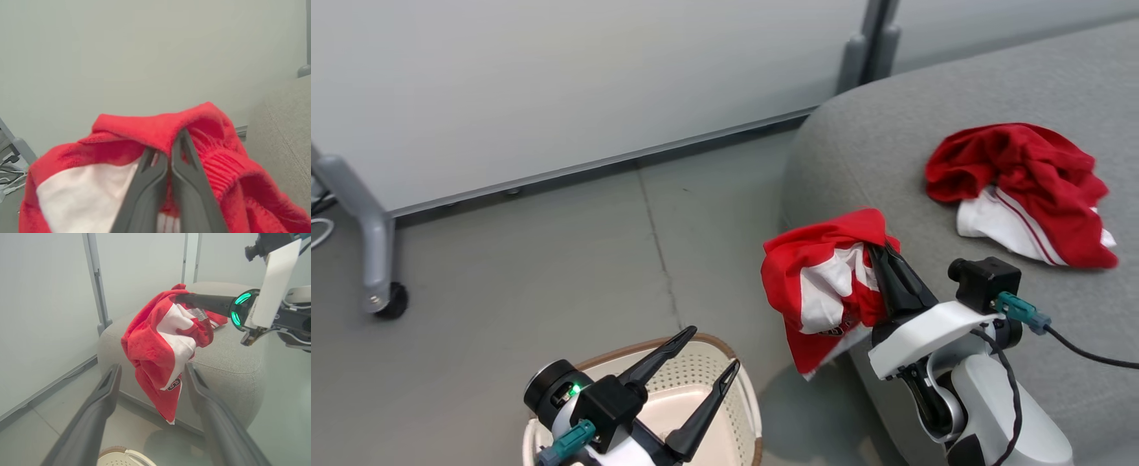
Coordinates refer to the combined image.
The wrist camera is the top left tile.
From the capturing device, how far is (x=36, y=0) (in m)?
0.630

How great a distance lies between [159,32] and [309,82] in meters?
0.399

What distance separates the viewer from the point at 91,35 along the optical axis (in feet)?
2.204

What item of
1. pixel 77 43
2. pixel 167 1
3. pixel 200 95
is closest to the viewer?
pixel 167 1

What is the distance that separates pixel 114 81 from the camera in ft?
2.437

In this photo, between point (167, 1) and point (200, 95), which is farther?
point (200, 95)

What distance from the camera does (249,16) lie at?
62.7 cm

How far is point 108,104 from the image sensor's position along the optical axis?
786 mm

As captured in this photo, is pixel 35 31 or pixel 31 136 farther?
pixel 31 136

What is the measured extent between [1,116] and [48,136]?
0.162m

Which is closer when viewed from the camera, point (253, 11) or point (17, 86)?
point (253, 11)

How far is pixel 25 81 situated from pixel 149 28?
41.4cm

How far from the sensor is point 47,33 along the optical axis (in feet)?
2.216

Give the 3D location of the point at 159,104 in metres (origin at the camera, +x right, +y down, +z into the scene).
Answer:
(0.012, -0.037, 0.781)

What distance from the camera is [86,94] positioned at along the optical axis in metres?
0.771

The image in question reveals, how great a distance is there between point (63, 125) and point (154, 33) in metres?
0.439

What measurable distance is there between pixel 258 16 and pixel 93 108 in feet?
1.833

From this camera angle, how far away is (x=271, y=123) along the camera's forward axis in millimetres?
388

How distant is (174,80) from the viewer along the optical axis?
733mm

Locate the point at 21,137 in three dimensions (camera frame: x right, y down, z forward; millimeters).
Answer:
(-469, 73, 873)

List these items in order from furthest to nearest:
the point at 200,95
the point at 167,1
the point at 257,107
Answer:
the point at 200,95 → the point at 167,1 → the point at 257,107

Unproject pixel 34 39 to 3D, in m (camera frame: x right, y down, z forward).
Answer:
(-0.336, -0.215, 0.685)

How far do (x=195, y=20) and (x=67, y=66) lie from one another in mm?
390
